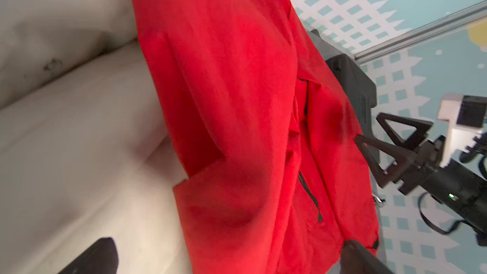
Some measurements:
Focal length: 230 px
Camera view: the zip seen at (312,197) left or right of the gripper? right
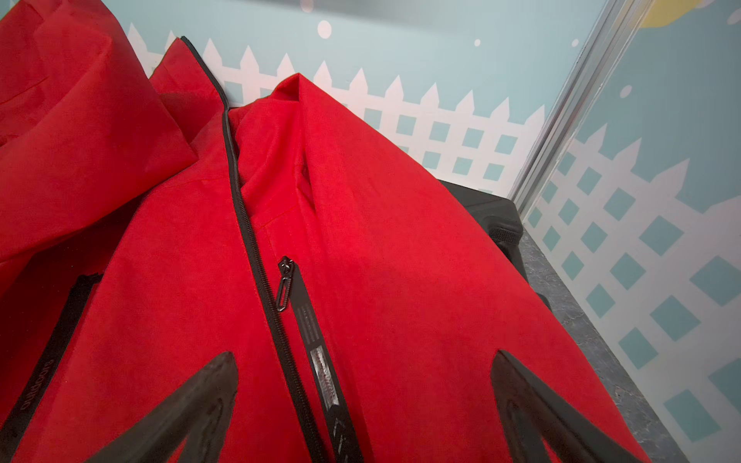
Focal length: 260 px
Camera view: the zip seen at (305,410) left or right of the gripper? left
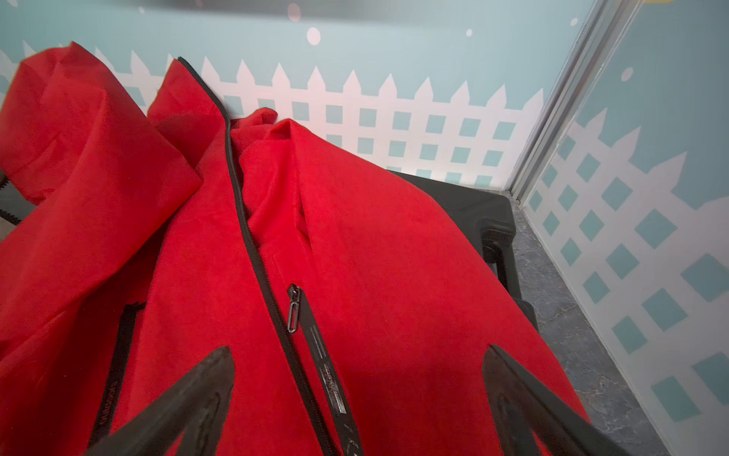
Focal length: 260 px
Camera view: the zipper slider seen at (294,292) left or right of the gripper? left
